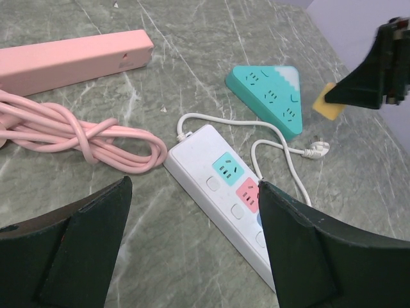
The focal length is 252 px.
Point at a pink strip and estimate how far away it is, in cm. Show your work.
Location: (70, 57)
Edge pixels: (72, 38), (78, 82)
Span in pixels = √((78 − 72)² + (82 − 38)²) = 44 px
True span ≈ 4.7 cm
Depth = focal length × true span / span in pixels = 252 × 4.7 / 44 = 26.9 cm
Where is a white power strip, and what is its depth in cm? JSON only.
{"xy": [222, 186], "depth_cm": 28.9}
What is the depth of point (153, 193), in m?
0.281
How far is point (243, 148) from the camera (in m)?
0.374
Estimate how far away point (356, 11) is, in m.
0.671
